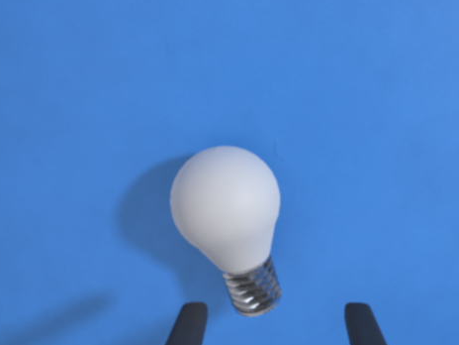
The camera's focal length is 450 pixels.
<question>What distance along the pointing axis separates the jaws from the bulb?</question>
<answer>0.3 inches.</answer>
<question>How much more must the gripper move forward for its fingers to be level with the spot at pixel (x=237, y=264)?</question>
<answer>0.5 inches.</answer>
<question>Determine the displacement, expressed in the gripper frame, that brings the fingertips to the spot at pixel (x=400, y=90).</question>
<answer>1.5 inches to the right, 2.0 inches up, 1.7 inches forward.</answer>
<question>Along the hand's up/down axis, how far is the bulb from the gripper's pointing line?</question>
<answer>0.9 inches up.</answer>
